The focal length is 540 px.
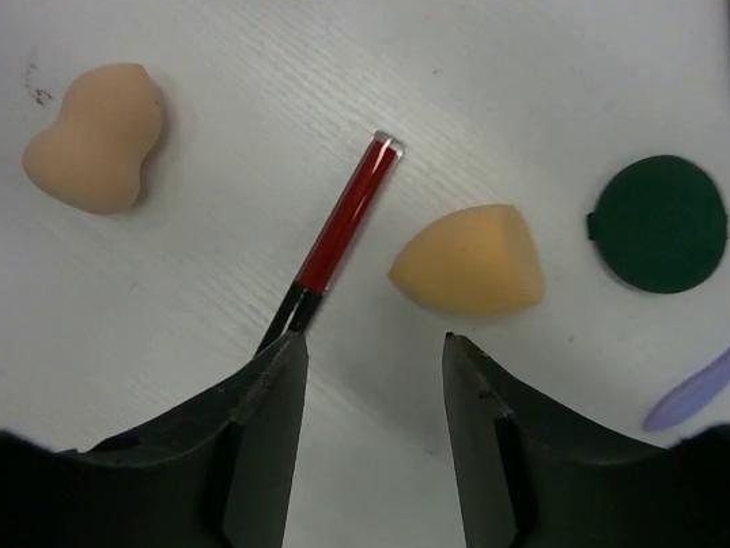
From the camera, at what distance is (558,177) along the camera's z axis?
0.205 metres

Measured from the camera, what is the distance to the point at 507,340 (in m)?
0.212

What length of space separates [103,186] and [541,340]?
0.565 ft

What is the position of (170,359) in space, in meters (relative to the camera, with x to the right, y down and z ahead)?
(-0.079, 0.035, 0.218)

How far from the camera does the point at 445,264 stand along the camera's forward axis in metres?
0.182

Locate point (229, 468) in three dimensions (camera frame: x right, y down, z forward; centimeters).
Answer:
(-2.0, 2.9, 7.9)

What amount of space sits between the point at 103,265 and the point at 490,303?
152 millimetres

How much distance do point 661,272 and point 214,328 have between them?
0.578 ft

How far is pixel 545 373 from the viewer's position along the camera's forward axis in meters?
0.213

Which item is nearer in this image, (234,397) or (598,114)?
(234,397)

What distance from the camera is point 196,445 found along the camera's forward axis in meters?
0.072

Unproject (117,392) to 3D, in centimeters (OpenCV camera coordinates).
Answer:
(-10.2, 4.9, 22.0)

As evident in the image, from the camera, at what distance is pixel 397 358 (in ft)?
0.703

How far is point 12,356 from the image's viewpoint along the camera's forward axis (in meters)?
0.221

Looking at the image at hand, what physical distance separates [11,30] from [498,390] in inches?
8.98

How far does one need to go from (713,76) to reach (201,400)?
216 millimetres

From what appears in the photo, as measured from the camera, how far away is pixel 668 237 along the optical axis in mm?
202

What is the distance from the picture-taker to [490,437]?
88mm

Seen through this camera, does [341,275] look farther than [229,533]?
Yes

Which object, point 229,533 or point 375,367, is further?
point 375,367

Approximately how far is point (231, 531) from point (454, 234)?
0.124 metres
